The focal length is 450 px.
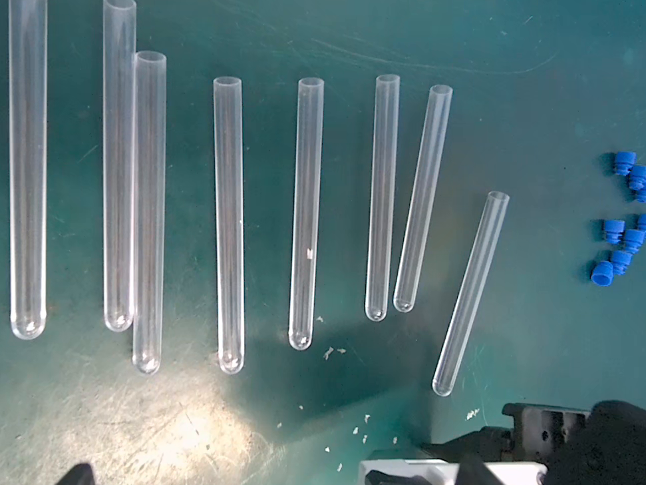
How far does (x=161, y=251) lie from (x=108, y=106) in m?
0.07

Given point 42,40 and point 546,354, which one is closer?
point 42,40

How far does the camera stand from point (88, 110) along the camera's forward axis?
196 millimetres

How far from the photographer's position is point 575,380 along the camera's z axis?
442 mm

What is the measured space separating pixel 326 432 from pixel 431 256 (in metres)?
0.13

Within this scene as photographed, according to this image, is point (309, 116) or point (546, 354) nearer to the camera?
point (309, 116)

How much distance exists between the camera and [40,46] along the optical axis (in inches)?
7.16

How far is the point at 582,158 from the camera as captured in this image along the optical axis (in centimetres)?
42.7

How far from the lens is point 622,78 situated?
456mm

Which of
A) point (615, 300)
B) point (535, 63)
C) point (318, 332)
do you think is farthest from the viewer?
point (615, 300)

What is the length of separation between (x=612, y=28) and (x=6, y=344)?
1.760 feet

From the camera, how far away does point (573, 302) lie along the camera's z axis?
0.43 m

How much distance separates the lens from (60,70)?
0.616ft

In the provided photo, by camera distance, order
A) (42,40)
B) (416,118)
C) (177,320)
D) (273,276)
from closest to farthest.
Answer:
1. (42,40)
2. (177,320)
3. (273,276)
4. (416,118)

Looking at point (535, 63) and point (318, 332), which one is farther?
point (535, 63)

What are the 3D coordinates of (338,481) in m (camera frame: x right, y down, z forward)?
(0.008, 0.140, 0.299)

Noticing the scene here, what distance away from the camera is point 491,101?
0.35 meters

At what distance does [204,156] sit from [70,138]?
0.214ft

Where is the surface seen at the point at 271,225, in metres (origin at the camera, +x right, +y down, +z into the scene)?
(-0.031, -0.009, 0.256)

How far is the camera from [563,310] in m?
0.42

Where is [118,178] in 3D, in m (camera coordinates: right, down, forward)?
(-0.099, -0.029, 0.204)

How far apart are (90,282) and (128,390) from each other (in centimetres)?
5.4

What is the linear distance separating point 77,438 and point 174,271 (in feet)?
0.28
